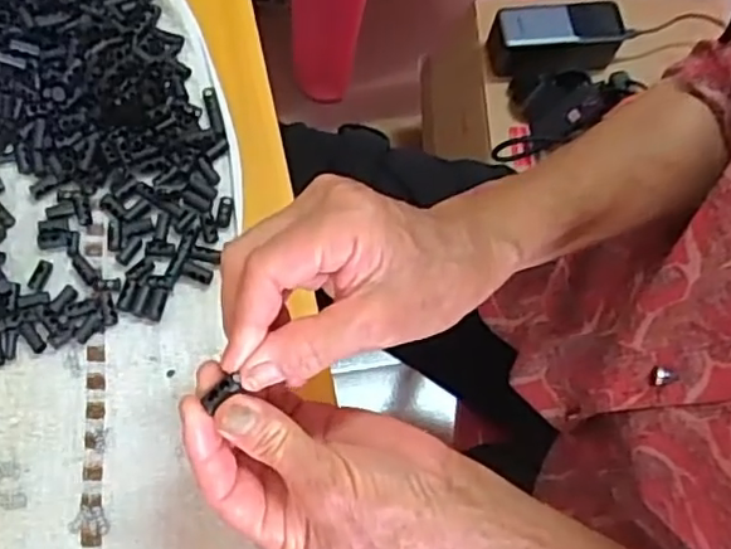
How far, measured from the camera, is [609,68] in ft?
2.92

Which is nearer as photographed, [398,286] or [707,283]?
[398,286]

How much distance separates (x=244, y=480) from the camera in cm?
32.1

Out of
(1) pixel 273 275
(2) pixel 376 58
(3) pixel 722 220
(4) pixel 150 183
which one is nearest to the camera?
(1) pixel 273 275

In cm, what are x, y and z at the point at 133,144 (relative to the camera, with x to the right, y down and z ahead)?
(-14.6, -8.2, 45.8)

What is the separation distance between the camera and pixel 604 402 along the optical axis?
0.40 metres

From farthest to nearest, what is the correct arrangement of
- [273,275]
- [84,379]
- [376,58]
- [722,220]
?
[376,58], [84,379], [722,220], [273,275]

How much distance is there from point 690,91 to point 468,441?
0.973ft

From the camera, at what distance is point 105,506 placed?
0.38 meters

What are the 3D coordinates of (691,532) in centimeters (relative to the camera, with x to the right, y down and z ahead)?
(13.7, 11.1, 34.2)

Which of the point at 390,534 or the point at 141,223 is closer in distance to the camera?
the point at 390,534

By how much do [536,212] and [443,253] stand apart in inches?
2.44

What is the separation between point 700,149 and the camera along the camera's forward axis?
42.0 centimetres

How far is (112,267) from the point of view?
0.43 m

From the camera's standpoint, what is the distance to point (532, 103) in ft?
2.75

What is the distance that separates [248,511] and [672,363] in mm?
210

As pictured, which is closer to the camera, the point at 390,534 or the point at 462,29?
the point at 390,534

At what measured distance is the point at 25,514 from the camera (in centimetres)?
37.3

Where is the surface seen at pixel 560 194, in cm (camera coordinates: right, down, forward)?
(9.0, -3.7, 37.5)

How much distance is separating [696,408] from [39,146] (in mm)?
391

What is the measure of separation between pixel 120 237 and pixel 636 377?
29.3cm

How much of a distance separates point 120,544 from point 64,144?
24.5 cm

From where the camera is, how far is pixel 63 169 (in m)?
0.45
